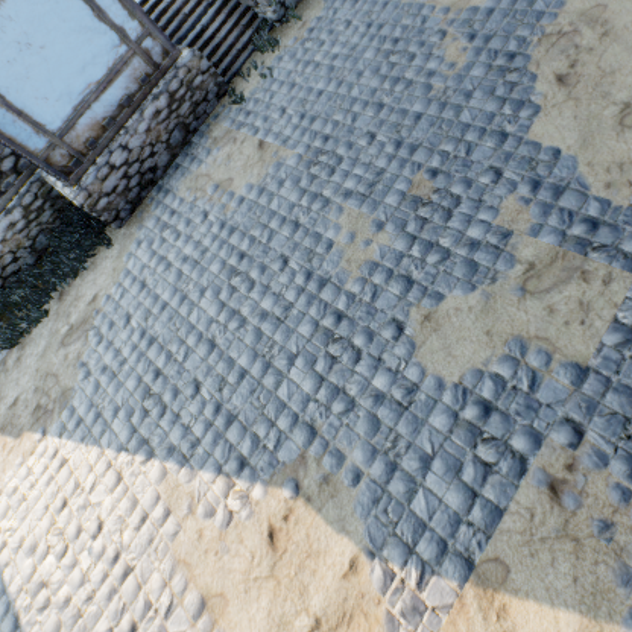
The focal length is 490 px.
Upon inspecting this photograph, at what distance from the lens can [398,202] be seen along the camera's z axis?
607 cm

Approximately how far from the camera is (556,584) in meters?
4.07

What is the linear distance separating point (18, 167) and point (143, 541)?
22.5ft

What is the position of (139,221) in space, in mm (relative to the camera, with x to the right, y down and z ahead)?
(-3109, -1743, 8651)

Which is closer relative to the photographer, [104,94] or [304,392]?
[304,392]

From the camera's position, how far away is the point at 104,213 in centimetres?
846

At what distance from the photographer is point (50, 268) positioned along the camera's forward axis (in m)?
9.19

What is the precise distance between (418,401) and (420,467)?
2.02 ft

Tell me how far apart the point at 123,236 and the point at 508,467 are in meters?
7.19

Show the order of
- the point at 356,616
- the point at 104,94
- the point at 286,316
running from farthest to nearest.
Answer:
the point at 104,94 → the point at 286,316 → the point at 356,616

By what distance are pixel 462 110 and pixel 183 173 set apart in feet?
16.4

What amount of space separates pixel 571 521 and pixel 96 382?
6424 millimetres

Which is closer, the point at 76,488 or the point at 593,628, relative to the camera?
the point at 593,628

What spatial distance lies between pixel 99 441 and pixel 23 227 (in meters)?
4.69

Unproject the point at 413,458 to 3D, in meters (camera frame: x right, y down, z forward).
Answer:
(0.98, 1.35, 4.94)

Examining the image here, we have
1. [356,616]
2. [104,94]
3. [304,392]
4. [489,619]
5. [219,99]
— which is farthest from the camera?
[219,99]

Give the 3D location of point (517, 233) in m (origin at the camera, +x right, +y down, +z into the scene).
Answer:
(2.23, -0.94, 5.16)

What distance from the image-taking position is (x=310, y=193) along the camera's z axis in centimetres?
688

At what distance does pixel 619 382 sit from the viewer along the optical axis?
14.0ft

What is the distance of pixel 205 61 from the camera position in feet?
27.3

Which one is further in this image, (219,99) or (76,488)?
(219,99)

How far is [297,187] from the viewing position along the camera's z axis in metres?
7.06

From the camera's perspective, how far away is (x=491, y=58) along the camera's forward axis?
6.15 meters
